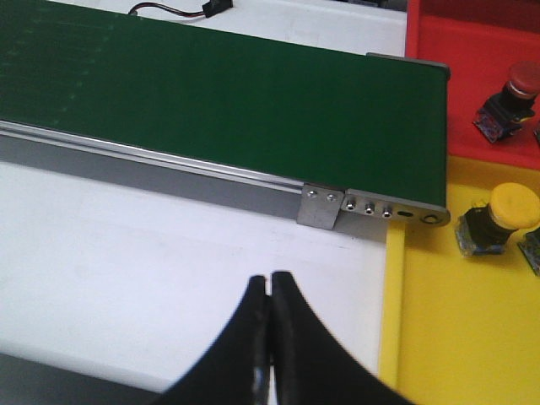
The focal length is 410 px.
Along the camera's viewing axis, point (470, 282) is 0.36 m out.
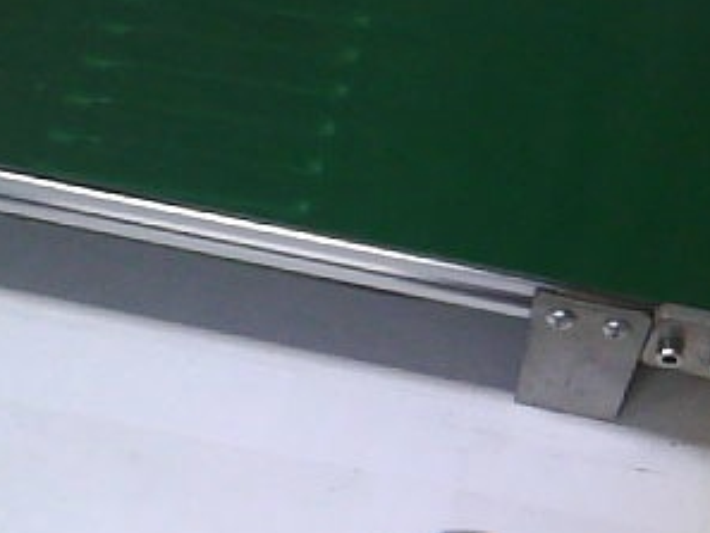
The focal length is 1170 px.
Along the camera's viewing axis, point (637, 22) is 0.37 m out.
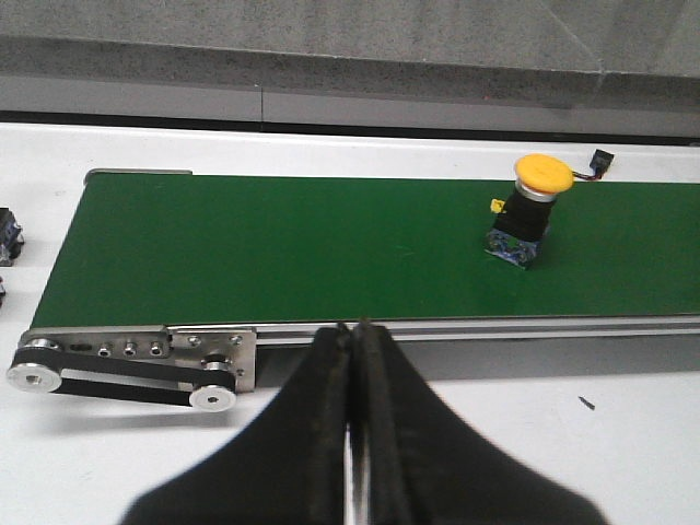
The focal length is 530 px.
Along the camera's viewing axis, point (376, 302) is 0.35 m out.
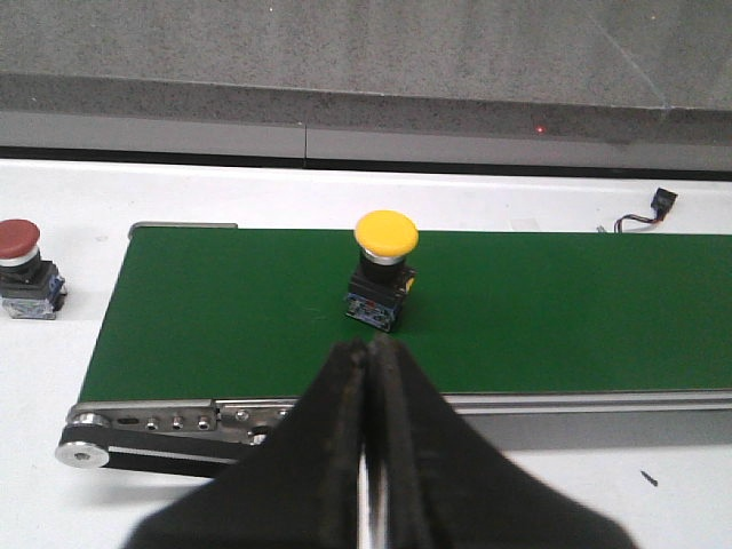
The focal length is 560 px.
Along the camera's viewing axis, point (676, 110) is 0.59 m out.
